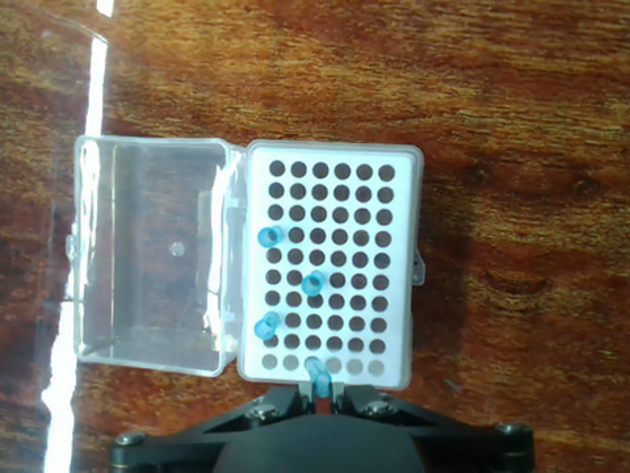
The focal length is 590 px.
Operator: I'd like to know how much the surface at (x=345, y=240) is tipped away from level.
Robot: 3°
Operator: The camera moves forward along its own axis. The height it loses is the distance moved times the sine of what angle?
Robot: 82°
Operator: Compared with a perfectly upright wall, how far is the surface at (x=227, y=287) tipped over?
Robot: 58°
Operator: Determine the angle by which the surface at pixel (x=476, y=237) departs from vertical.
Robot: 90°
